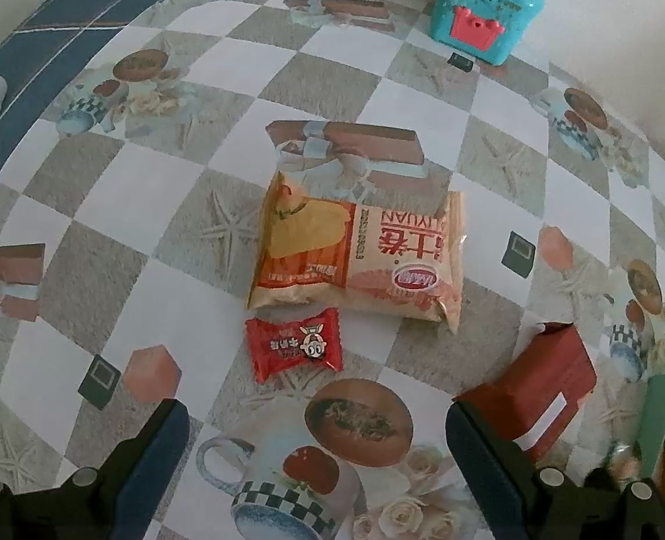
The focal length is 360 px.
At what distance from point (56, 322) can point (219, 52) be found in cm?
22.4

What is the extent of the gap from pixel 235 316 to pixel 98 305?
8.0 centimetres

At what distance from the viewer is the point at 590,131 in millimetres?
247

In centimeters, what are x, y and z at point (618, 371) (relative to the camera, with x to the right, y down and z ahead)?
(19.4, 6.1, 17.6)

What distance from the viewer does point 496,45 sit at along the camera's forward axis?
23.3 cm

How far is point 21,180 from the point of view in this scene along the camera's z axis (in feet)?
0.604

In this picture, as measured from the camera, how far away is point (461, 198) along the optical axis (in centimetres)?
16.5

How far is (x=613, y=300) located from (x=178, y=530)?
0.986 ft

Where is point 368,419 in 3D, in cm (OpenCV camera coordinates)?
(1.8, 7.0, 15.8)

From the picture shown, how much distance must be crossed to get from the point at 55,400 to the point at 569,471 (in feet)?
0.985

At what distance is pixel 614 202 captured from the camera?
22.1 centimetres

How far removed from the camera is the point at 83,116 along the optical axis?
8.06 inches

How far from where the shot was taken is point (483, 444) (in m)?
0.081

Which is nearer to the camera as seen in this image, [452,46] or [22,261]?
[22,261]

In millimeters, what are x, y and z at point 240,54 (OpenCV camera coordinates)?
(-67, -166, 231)

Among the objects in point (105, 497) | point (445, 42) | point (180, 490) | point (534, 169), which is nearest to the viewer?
point (105, 497)

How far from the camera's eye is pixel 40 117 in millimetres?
204

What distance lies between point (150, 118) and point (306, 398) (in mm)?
203

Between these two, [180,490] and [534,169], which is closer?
[180,490]

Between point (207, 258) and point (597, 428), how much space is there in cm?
25.5

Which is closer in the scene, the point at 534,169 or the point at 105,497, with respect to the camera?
the point at 105,497

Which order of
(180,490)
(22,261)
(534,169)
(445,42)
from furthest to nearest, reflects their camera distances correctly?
(445,42) > (534,169) > (22,261) > (180,490)

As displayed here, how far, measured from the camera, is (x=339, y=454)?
0.151 meters
